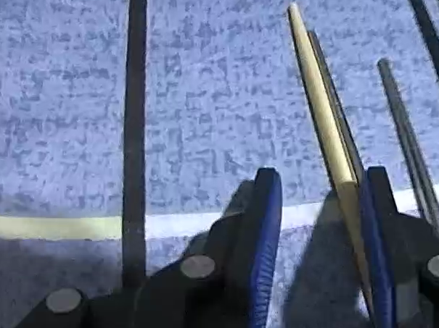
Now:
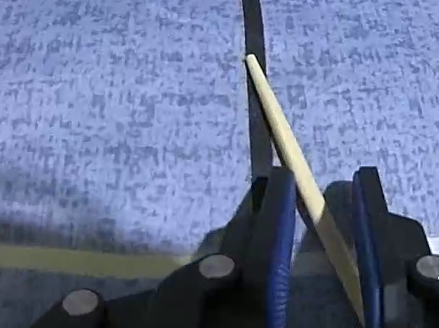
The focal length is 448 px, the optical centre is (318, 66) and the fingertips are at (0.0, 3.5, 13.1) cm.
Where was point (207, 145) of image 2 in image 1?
[86, 114]
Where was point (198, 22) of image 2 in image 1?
[88, 5]
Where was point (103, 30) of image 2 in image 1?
[4, 17]
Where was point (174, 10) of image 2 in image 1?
out of view
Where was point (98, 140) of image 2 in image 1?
out of view
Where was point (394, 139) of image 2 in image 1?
[269, 104]
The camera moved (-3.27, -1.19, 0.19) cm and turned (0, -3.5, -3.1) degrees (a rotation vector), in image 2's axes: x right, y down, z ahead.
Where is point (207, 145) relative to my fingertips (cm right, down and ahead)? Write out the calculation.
Match in image 1: (86, 114)
Lens distortion: too large to triangulate
Depth ≈ 12.8 cm
Right of the camera = (x - centre x) · depth / focal length = (207 - 318) · 12.8 / 448 = -3.2 cm
Down from the camera = (y - centre y) · depth / focal length = (145 - 66) · 12.8 / 448 = 2.3 cm
Offset = (right, down, depth) - fingertips = (-3.2, 2.3, 12.8) - (0.0, 3.5, 13.1) = (-3.2, -1.2, -0.3) cm
Is that point where the fingertips would close? maybe
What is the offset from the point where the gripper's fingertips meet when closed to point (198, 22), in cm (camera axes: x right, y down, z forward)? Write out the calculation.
Match in image 1: (88, 5)
Lens distortion: too large to triangulate
Depth ≈ 15.1 cm
Right of the camera = (x - centre x) · depth / focal length = (198 - 318) · 15.1 / 448 = -4.0 cm
Down from the camera = (y - centre y) · depth / focal length = (22 - 66) · 15.1 / 448 = -1.5 cm
Offset = (right, down, depth) - fingertips = (-4.0, -1.5, 15.1) - (0.0, 3.5, 13.1) = (-4.0, -5.0, 2.0) cm
Is that point where the fingertips would close? no
